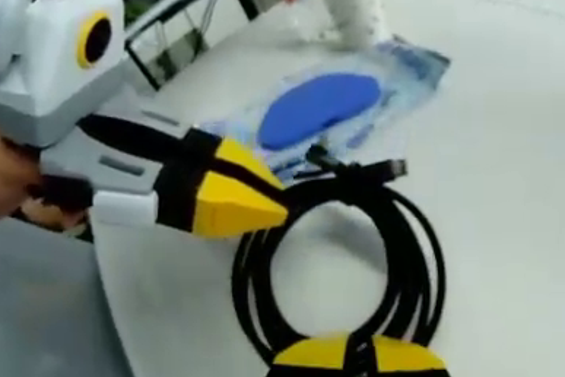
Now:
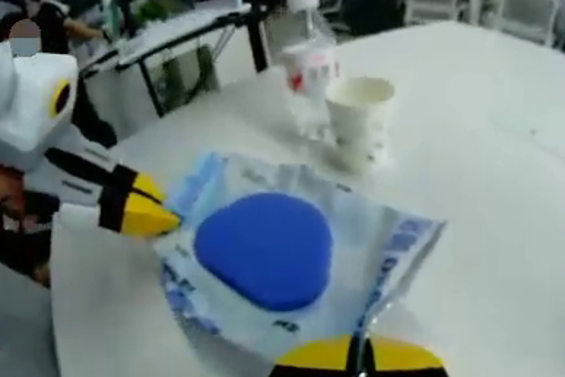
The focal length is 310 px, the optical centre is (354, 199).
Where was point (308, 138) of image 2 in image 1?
[313, 41]
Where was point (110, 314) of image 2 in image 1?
[154, 227]
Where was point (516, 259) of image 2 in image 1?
[523, 77]
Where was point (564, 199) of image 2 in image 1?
[556, 37]
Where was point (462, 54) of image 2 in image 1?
out of view
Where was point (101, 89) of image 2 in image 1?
hidden
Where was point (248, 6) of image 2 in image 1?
out of view
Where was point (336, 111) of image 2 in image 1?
out of view
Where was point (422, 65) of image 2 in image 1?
out of view
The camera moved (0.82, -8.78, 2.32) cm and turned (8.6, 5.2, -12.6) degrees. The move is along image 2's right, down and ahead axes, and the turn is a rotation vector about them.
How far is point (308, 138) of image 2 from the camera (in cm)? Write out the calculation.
In image 1: (313, 41)
Lens distortion: too large to triangulate
Depth by eye: about 37.4 cm
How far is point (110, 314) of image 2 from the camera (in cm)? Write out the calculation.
In image 1: (154, 227)
Lens distortion: too large to triangulate
Depth by eye: about 20.1 cm
